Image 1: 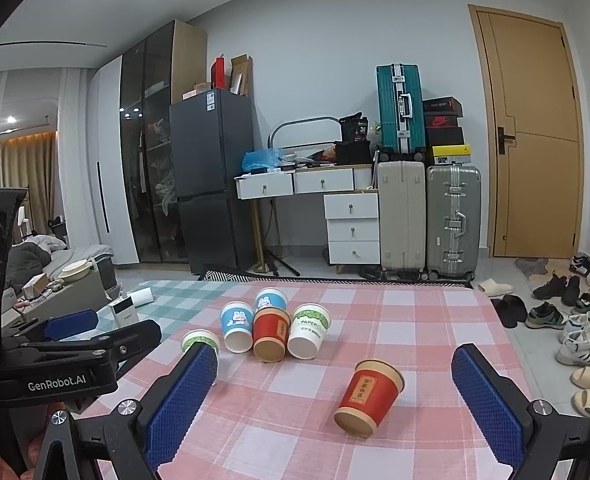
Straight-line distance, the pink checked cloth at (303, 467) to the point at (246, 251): 6.8 ft.
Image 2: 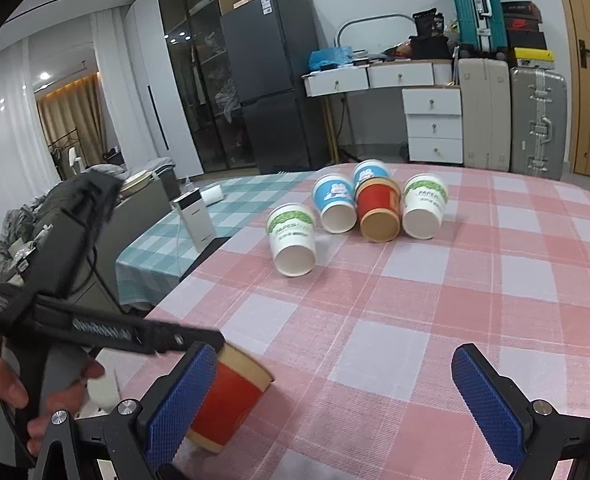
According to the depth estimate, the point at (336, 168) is 2.4 ft from the camera.
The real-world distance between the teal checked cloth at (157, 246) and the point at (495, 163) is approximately 5.9 ft.
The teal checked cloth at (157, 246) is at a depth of 2.7 ft.
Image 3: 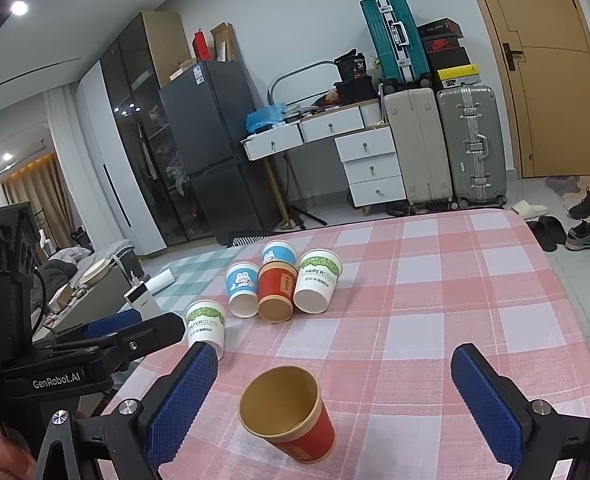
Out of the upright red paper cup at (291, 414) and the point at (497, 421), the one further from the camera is the upright red paper cup at (291, 414).
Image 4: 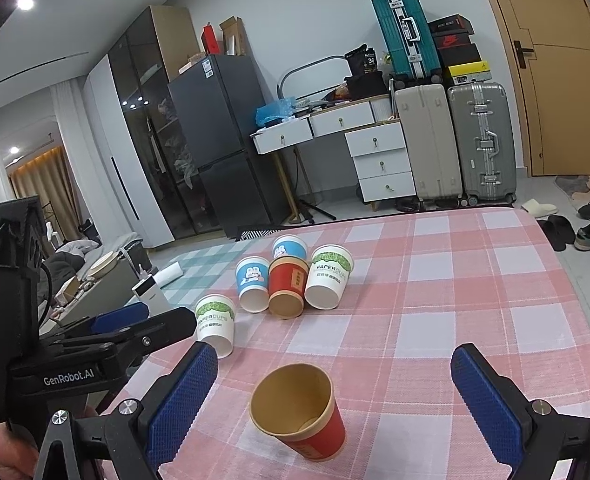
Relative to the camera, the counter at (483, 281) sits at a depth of 1.1 ft.
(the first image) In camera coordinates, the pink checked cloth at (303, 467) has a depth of 0.8 ft.
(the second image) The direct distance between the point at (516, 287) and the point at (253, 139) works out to 7.2 ft.
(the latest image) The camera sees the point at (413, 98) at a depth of 4.6 ft.
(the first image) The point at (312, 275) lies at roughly 6.8 ft from the camera.
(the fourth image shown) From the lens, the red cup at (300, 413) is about 0.8 ft away.
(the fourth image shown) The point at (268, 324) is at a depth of 1.5 ft.
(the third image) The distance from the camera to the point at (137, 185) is 8.5 ft.
